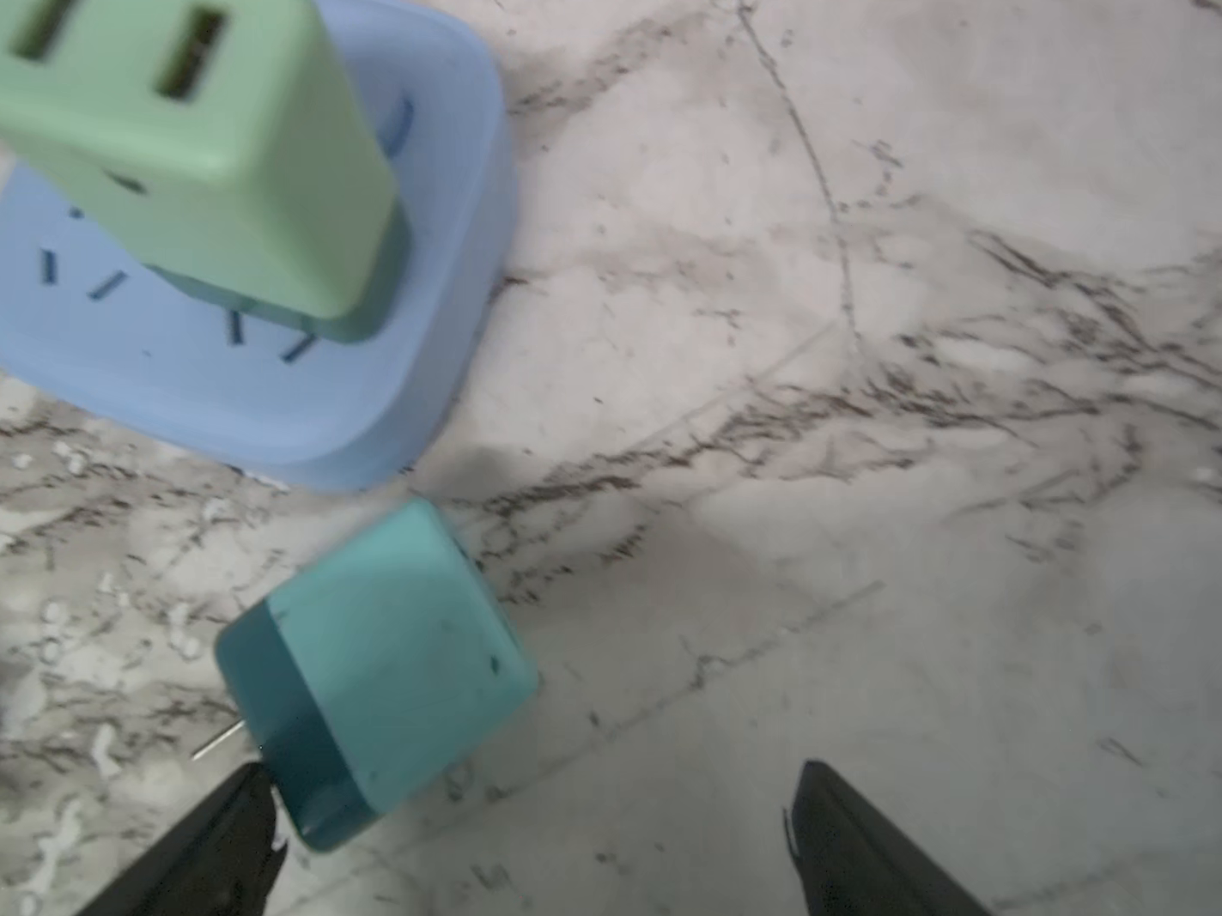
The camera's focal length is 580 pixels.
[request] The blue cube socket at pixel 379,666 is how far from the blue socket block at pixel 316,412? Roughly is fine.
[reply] 4 cm.
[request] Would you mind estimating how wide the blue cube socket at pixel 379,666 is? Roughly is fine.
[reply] 4 cm.
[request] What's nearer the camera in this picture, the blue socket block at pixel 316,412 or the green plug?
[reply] The green plug.
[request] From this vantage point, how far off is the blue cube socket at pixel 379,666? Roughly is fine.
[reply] 10 cm.
